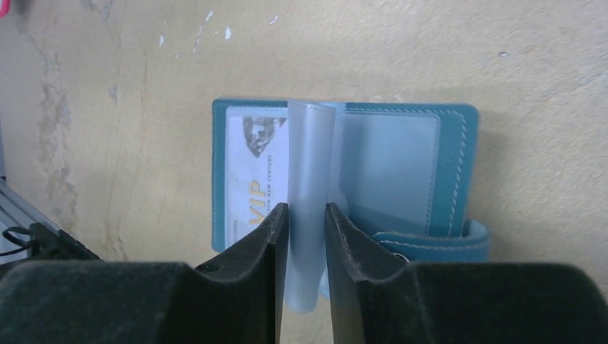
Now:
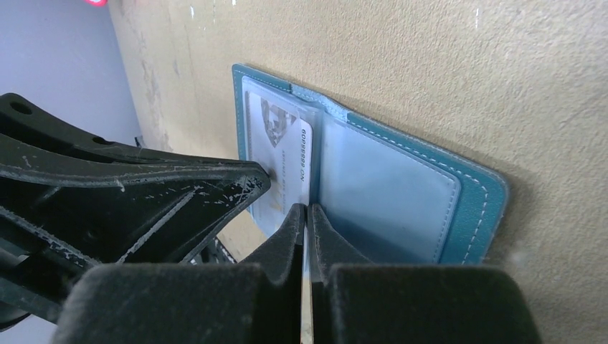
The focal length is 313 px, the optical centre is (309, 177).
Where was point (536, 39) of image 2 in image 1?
[498, 78]
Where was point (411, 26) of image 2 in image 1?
[414, 67]
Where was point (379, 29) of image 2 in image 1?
[386, 67]
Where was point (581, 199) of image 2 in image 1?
[528, 170]
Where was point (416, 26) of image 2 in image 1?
[418, 67]
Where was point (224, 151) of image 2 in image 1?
[175, 178]
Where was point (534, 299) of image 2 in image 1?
[504, 246]
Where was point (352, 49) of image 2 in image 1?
[360, 80]
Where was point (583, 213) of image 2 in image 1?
[530, 179]
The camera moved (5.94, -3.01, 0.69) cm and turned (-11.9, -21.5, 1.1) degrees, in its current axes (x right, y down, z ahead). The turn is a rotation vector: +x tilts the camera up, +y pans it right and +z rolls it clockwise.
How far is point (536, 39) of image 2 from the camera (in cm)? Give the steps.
Match in image 1: (498, 78)
Lens distortion: small
Corrected for the turn = (498, 78) rotated by (11.9, 21.5, -1.1) degrees = (762, -74)
Shift in x = 762 - 536 = 226 px
Pixels from centre = 762 - 309 = 453 px
Depth = (focal length * move right - pixels from centre * move ahead) / shift = (313 * 5.94 - 453 * 0.69) / 226 = (1859.22 - 312.57) / 226 = 1546.65 / 226 = 6.8 cm
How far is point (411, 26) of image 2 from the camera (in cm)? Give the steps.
Match in image 1: (414, 67)
Lens distortion: small
Corrected for the turn = (414, 67) rotated by (11.9, 21.5, -1.1) degrees = (594, -60)
Shift in x = 594 - 411 = 183 px
Pixels from centre = 594 - 309 = 285 px
Depth = (focal length * move right - pixels from centre * move ahead) / shift = (313 * 5.94 - 285 * 0.69) / 183 = (1859.22 - 196.65) / 183 = 1662.57 / 183 = 9.1 cm
